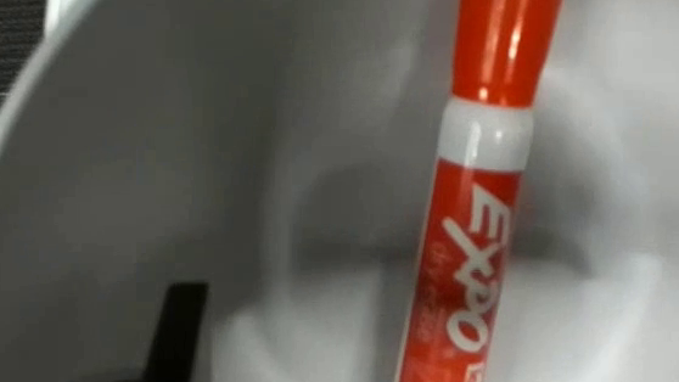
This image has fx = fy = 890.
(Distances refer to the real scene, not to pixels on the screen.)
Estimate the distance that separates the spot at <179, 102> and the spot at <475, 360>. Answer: 0.080 m
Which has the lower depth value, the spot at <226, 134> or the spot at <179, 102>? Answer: the spot at <179, 102>
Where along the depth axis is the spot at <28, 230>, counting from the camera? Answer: 0.122 m
